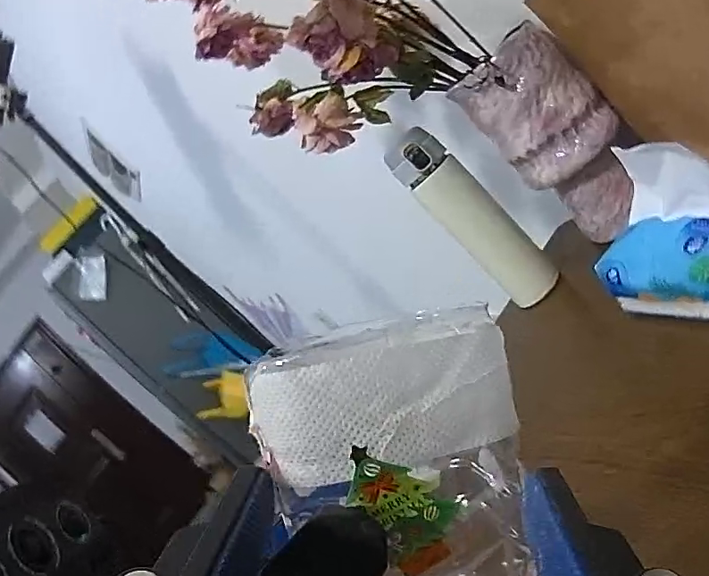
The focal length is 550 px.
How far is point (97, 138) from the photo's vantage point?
189.0cm

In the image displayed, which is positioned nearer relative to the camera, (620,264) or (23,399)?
(620,264)

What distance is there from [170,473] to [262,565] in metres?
4.103

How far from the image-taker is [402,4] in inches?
19.02

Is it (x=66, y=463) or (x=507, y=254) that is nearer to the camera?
(x=507, y=254)

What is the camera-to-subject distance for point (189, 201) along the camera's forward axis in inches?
69.52

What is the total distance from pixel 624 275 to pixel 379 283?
3.083ft

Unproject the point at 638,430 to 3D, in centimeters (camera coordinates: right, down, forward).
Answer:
(19.0, 9.4, 32.4)

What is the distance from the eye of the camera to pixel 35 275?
12.147 ft

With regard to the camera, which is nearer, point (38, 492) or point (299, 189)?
point (38, 492)

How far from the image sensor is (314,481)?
115 millimetres

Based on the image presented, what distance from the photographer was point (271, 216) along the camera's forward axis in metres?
1.425

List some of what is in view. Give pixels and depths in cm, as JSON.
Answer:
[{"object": "cup", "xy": [431, 530], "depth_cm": 11.4}]

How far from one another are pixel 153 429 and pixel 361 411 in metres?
4.064

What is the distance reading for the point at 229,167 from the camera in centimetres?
134.6

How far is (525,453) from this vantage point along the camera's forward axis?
1.343 ft

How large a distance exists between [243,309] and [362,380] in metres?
2.343

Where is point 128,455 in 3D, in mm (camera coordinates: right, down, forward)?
(-1701, 1208, 3698)
